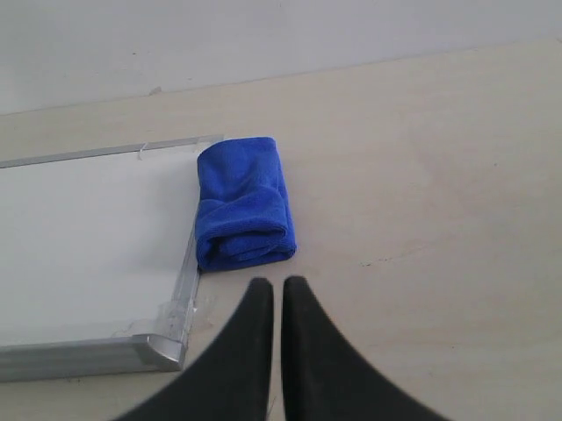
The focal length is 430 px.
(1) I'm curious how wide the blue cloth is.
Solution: 8.1 cm.
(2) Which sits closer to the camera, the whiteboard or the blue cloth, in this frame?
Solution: The blue cloth.
